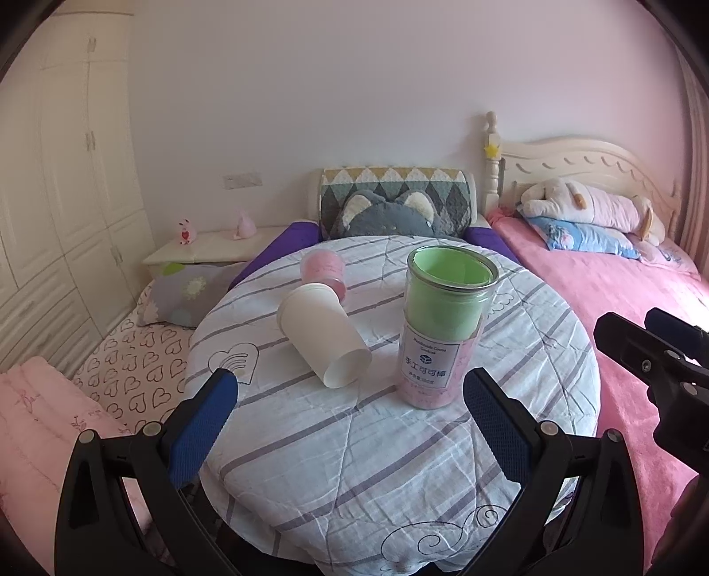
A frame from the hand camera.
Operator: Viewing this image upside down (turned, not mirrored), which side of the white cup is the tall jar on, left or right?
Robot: left
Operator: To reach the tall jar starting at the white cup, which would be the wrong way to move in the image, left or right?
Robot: left
